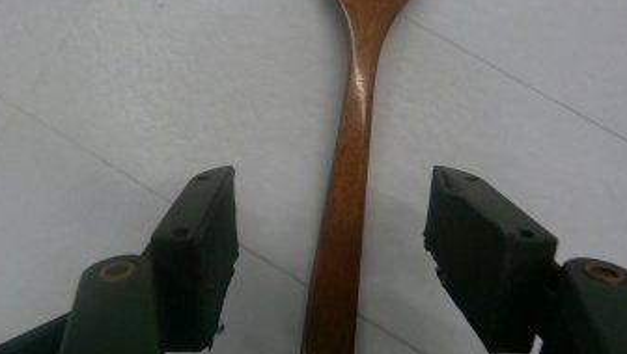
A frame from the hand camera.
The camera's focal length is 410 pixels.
camera-to-spot at pixel (109, 43) distance	13 cm
closer one (the spot at pixel (581, 125), the spot at pixel (202, 274))	the spot at pixel (202, 274)
d(the spot at pixel (137, 122), the spot at pixel (202, 274))	8 cm
depth reading for the spot at pixel (236, 40)	14 cm
3D distance between the spot at pixel (114, 112) and the spot at pixel (581, 125)	16 cm
the spot at pixel (603, 276) z-depth	7 cm
the spot at pixel (137, 122) z-depth	13 cm
